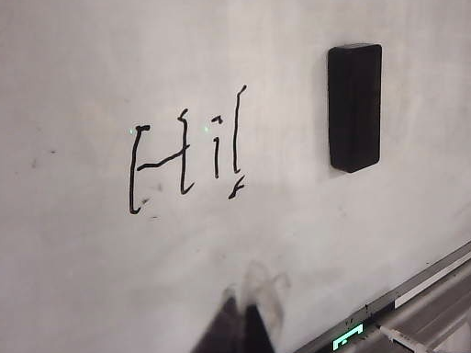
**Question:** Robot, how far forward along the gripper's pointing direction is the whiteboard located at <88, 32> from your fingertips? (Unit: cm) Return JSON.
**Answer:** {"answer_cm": 20.3}

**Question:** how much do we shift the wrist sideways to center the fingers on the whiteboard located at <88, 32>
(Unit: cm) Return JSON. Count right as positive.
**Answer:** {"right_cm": -11.4}

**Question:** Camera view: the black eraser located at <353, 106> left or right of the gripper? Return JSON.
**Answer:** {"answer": "right"}

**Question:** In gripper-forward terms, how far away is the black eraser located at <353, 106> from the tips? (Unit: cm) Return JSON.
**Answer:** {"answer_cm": 30.7}

